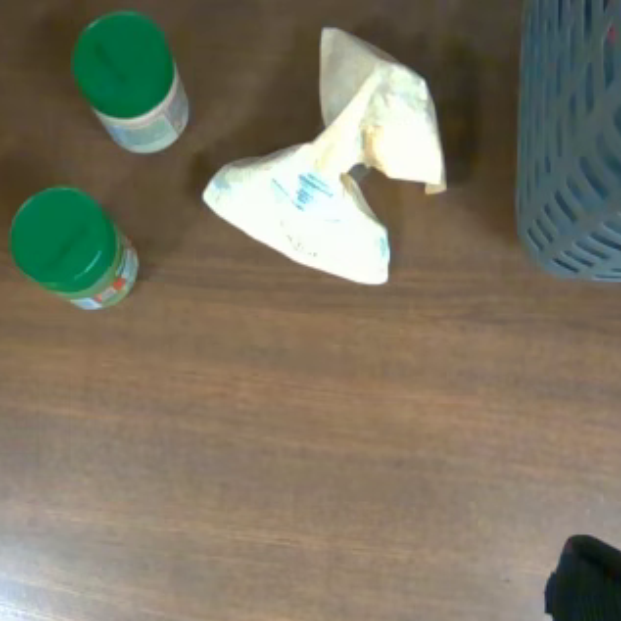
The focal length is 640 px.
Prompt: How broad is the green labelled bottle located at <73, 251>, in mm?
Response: Width-wise, the green labelled bottle located at <73, 251> comes in at 62 millimetres.

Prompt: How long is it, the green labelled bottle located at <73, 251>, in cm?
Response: A ruler laid along the green labelled bottle located at <73, 251> would read about 9 centimetres.

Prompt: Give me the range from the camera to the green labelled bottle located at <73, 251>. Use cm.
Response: Measured from the camera, the green labelled bottle located at <73, 251> is 41 centimetres away.

